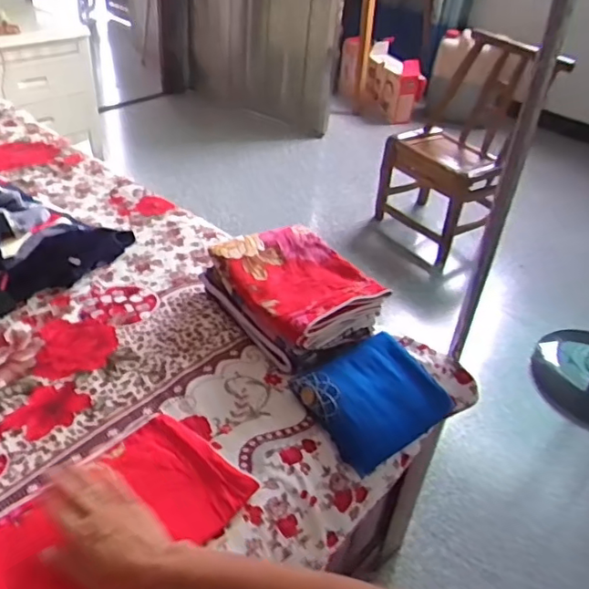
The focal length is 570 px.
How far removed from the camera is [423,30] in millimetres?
2444

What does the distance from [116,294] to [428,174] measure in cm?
112.8

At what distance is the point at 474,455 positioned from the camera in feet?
4.054

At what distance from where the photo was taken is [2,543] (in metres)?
0.519

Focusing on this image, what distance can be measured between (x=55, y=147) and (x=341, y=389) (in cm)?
89.8

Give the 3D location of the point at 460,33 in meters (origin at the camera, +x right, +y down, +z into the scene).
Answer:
(0.683, -1.072, 2.348)

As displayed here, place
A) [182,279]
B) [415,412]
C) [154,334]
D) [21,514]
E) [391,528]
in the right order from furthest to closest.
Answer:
1. [391,528]
2. [182,279]
3. [154,334]
4. [415,412]
5. [21,514]

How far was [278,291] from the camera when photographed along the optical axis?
760 millimetres

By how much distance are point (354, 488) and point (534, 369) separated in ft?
2.935

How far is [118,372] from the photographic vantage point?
730 mm

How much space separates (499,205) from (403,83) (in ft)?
5.982

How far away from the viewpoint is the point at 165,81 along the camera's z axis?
255.1cm

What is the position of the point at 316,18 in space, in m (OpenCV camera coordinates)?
(0.082, -1.018, 2.112)

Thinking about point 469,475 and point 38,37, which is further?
point 38,37

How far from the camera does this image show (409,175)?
70.07 inches

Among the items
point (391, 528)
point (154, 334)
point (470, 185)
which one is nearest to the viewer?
point (154, 334)

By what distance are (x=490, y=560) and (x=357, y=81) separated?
2030 mm

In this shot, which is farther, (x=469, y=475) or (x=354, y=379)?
(x=469, y=475)

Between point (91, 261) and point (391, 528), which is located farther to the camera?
point (391, 528)

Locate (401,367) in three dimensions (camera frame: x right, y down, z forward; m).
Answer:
(0.133, 0.091, 0.712)

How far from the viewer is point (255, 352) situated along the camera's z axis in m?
0.777

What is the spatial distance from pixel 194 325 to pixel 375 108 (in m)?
1.947

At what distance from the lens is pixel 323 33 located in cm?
212.2
